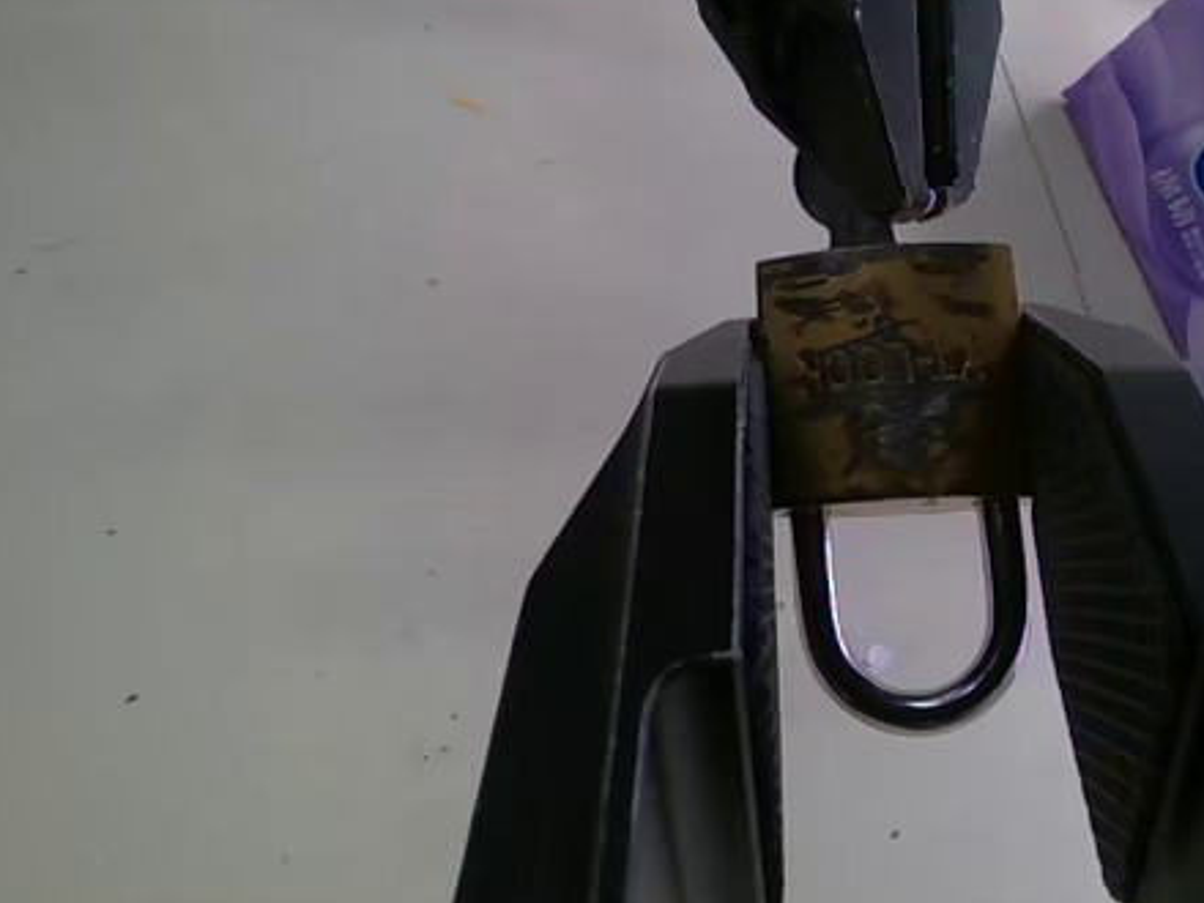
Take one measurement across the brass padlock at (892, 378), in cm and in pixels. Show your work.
Real size ≈ 2.3 cm
Edges: (885, 246), (900, 500)
Apparent size = √((900 − 885)² + (500 − 246)²) = 254 px
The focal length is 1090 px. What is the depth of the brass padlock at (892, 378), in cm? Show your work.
Depth = focal length × real size / apparent size = 1090 × 2.3 / 254 = 9.9 cm
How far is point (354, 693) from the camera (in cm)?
16.2
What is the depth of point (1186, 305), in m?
0.30
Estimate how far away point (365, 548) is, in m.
0.17
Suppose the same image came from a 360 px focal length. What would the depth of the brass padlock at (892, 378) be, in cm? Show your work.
Depth = focal length × real size / apparent size = 360 × 2.3 / 254 = 3.3 cm
